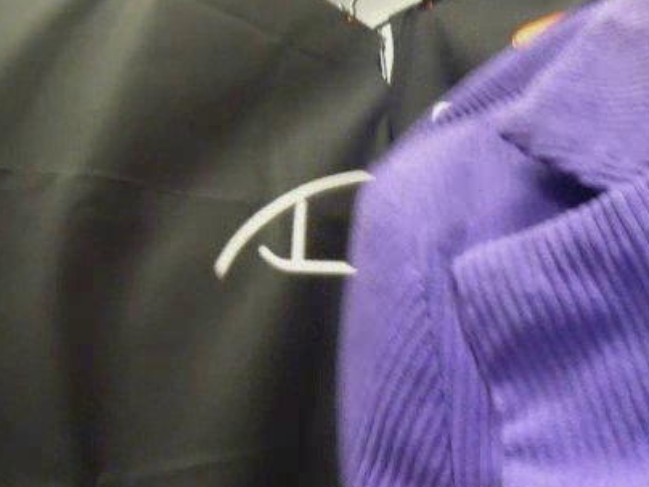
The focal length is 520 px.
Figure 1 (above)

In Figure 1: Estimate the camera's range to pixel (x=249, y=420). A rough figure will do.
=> Estimated at 65 centimetres.
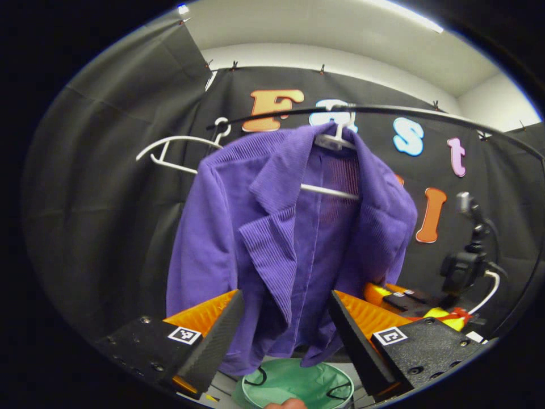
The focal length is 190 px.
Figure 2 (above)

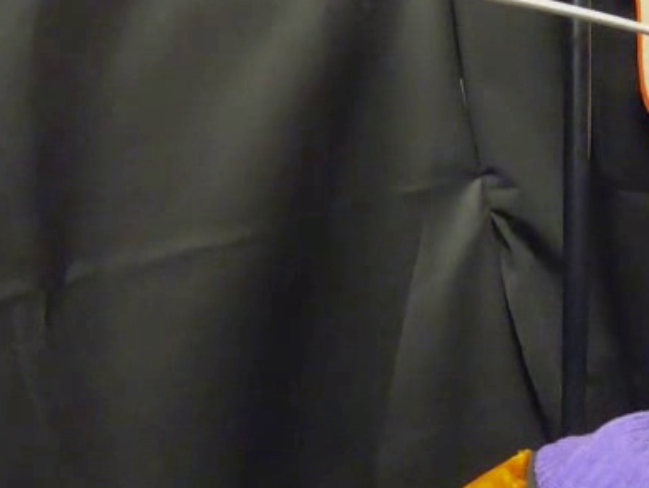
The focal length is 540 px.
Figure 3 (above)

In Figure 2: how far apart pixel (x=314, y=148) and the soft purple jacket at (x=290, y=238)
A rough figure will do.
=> It comes to 17 centimetres.
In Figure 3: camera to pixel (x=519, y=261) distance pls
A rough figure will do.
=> Pixel (x=519, y=261) sits about 71 centimetres away.
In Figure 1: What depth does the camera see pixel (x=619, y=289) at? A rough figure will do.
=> About 10 centimetres from the camera.
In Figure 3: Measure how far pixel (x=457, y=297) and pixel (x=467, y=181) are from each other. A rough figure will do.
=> Best guess: 19 centimetres.
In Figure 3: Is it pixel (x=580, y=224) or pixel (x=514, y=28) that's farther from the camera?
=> Pixel (x=514, y=28), I'd say.
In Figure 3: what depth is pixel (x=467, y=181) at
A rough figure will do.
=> It's roughly 72 centimetres from the lens.
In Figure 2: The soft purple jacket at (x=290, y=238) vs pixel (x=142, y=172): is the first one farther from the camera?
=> no
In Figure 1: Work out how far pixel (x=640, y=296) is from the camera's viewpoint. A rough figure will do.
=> Pixel (x=640, y=296) sits about 9 centimetres away.
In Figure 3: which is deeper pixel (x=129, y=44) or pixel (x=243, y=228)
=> Pixel (x=243, y=228) is more distant.
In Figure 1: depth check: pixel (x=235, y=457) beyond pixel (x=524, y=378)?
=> yes
